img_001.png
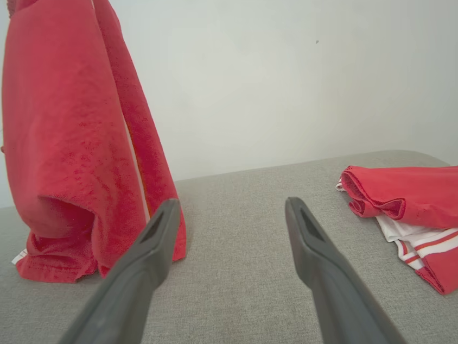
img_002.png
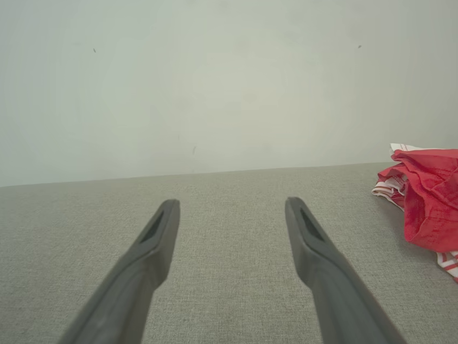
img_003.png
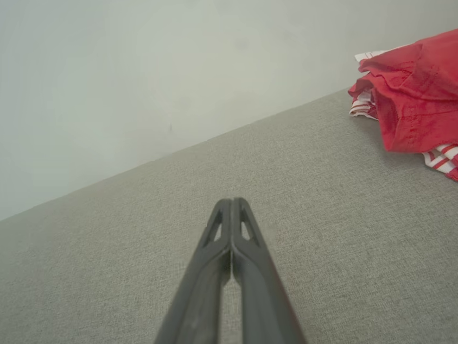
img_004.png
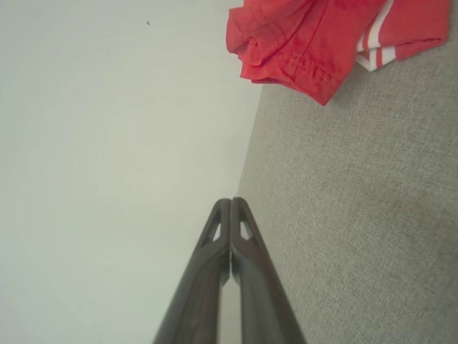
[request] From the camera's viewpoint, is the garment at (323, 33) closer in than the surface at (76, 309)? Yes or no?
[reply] Yes
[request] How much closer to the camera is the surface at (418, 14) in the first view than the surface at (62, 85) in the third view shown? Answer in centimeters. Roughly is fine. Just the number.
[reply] 9
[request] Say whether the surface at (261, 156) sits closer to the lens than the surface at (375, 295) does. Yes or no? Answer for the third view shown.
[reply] No
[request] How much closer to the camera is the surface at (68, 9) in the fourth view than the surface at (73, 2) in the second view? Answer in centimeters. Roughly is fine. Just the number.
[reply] 11
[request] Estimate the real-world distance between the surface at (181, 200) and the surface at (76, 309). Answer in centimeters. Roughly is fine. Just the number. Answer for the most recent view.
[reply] 40
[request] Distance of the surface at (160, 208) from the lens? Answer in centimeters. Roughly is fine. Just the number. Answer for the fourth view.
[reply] 59
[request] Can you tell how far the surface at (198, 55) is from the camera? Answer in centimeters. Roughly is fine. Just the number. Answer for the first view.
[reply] 52
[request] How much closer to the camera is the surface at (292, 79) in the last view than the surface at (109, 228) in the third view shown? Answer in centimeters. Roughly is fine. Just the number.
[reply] 16
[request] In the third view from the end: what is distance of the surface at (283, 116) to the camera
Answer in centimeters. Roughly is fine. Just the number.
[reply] 57
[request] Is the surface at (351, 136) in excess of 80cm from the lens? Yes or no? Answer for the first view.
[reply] No
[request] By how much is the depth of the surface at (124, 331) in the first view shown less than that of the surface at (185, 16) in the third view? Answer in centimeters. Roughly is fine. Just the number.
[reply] 44
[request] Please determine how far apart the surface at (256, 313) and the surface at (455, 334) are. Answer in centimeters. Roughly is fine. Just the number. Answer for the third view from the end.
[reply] 14
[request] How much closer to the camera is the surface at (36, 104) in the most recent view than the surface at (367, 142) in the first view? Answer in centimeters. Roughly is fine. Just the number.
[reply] 11
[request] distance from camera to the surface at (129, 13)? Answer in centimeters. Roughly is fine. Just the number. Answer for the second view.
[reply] 53
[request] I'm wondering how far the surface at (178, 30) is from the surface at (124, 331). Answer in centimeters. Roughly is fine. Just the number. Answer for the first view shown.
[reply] 54
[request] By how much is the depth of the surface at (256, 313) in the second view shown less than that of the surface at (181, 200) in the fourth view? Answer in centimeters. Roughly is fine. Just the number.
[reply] 39
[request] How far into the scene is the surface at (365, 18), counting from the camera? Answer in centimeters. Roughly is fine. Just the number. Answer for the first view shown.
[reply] 48
